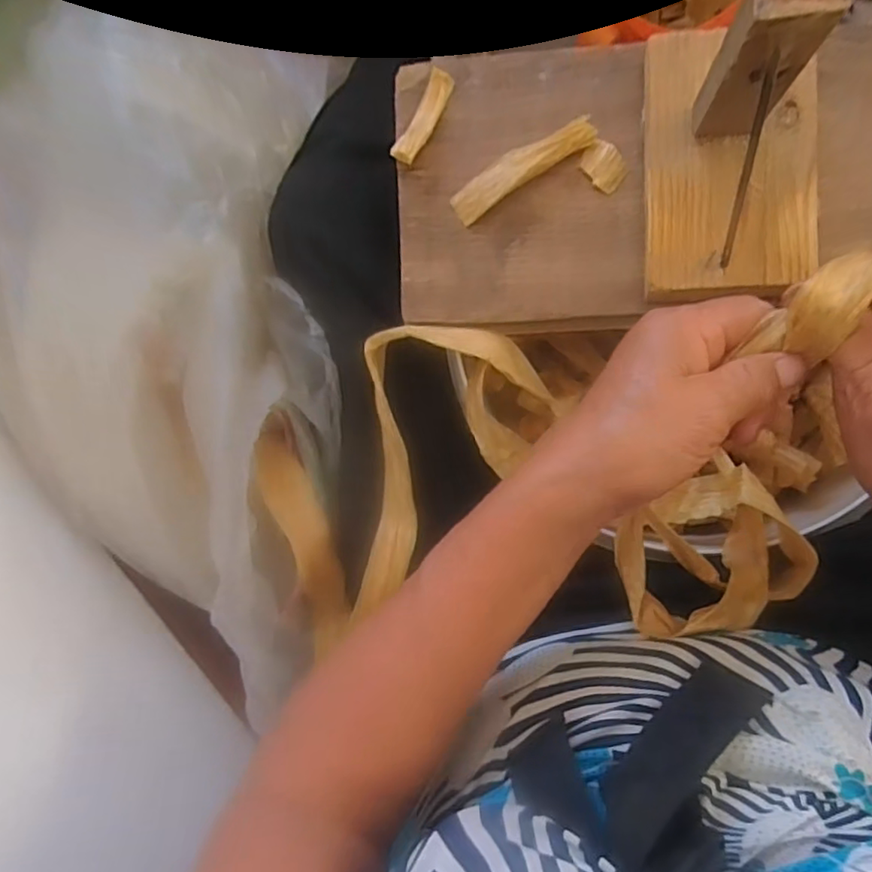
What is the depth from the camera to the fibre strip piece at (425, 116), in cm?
34.9
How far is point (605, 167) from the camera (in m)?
0.340
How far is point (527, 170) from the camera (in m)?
0.339
